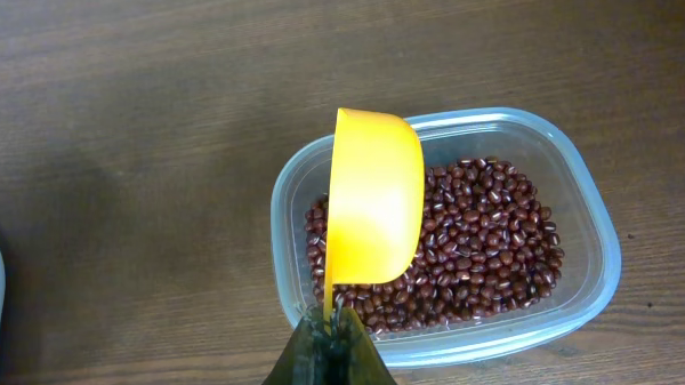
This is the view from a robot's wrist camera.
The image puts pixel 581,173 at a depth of 184 mm.
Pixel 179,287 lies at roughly 250 mm from the camera.
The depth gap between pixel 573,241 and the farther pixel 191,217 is 80 mm.
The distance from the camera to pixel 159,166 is 286 mm.
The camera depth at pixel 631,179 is 261 mm.
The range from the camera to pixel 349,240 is 109 mm.
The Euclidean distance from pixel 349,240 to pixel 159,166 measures 232 mm.
